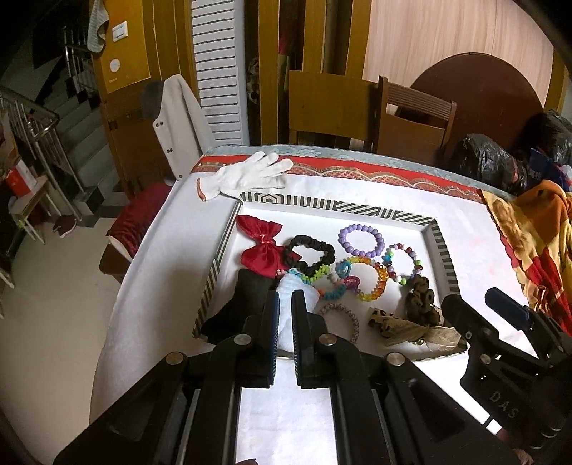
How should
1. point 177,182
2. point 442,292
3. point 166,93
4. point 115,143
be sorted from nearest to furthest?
point 442,292 < point 177,182 < point 166,93 < point 115,143

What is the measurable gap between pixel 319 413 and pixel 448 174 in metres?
0.649

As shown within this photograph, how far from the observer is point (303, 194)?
15.28 inches

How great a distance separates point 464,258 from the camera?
31.0cm

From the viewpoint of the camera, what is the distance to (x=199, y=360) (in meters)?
0.069

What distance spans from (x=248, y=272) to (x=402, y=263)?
22.4 cm

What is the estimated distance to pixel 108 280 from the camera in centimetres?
103.6

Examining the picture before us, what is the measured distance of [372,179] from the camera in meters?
0.431

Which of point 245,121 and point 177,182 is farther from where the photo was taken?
point 245,121

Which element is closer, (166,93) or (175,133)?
(166,93)

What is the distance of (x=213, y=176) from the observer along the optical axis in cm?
40.2

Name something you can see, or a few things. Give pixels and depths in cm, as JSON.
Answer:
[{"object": "white glove", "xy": [247, 175], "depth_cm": 40.5}, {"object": "striped-rim tray", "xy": [336, 206], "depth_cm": 33.0}, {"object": "red bow", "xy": [260, 248], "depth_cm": 27.8}]

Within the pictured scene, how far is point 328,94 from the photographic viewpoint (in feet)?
2.358

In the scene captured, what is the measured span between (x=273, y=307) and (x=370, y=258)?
0.237 meters

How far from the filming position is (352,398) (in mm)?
47

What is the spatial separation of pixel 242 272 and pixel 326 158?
0.343 m

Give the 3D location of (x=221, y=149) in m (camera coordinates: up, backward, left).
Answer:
(0.222, -0.490, 0.159)

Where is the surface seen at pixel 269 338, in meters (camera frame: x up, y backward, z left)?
(-0.039, -0.080, 0.007)
